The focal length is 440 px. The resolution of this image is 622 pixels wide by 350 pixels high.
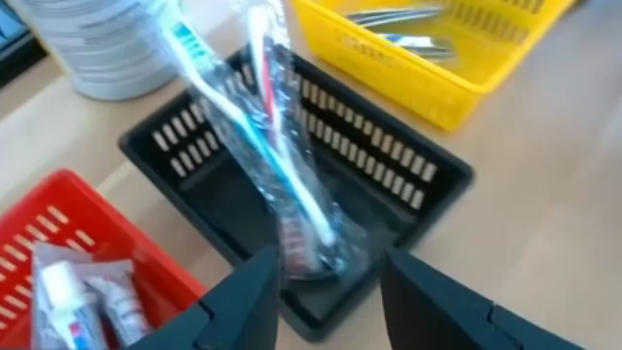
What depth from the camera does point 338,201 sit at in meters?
0.27

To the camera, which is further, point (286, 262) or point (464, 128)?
point (464, 128)

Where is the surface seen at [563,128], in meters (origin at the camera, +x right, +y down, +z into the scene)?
(0.160, -0.030, 0.287)

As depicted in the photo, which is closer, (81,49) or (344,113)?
(344,113)

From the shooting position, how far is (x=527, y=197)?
0.26 meters

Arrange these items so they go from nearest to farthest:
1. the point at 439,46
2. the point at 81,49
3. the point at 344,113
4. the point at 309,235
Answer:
the point at 309,235 < the point at 344,113 < the point at 81,49 < the point at 439,46

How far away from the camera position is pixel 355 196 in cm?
26.8

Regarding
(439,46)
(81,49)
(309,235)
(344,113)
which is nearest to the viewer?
(309,235)

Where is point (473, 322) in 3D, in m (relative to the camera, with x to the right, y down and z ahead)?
(0.025, 0.023, 0.068)

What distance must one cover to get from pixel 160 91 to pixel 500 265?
260 millimetres

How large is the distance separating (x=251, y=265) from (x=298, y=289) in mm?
151

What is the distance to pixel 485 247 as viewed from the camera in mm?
248

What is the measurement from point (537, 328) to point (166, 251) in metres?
0.23

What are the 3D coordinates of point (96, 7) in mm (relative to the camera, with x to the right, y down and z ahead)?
(-131, -102, 263)

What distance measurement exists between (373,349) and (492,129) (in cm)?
16.1

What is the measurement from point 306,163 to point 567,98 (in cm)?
18.7

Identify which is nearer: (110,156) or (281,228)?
(281,228)

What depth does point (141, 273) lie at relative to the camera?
24.1 cm

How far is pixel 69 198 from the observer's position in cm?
23.0

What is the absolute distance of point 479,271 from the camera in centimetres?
24.0

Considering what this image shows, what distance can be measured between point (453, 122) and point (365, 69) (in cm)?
6.8

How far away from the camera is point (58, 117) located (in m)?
0.32

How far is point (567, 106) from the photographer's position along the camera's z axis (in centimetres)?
29.6
